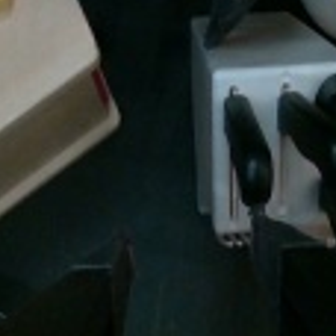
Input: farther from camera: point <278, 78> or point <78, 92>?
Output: point <78, 92>
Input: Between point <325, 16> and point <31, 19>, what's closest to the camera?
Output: Pretty sure it's point <31, 19>.
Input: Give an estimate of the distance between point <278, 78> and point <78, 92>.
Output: Around 0.117 m.
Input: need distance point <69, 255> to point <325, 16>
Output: Roughly 0.220 m in a straight line.
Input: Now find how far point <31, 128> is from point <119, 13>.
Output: It's about 0.119 m.
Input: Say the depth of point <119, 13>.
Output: I'd estimate 0.353 m.
